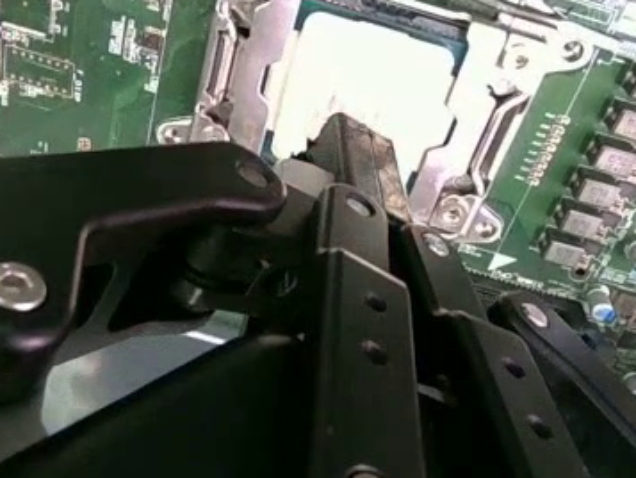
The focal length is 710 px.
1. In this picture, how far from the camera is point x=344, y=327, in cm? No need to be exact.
About 9 centimetres from the camera.
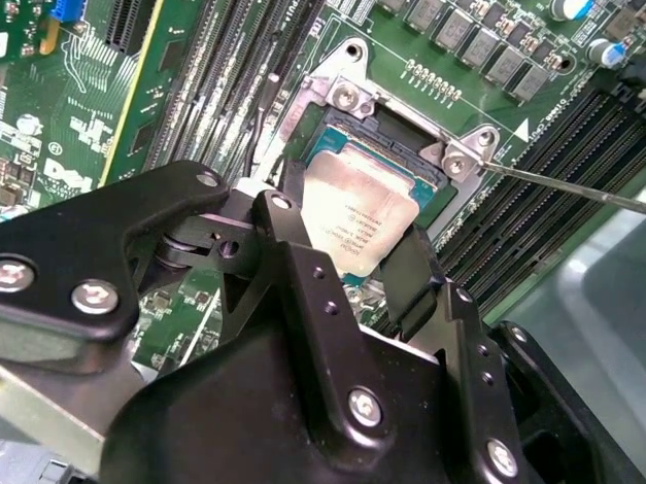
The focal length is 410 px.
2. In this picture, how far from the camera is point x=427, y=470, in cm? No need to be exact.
About 7 centimetres from the camera.
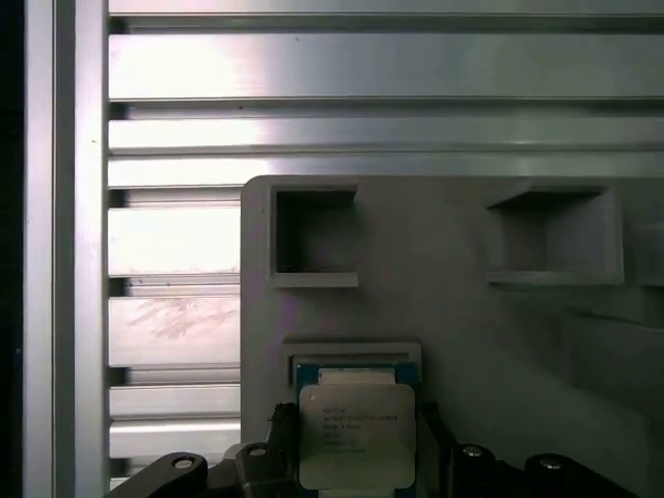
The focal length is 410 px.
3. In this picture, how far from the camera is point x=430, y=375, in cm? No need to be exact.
About 18 centimetres from the camera.
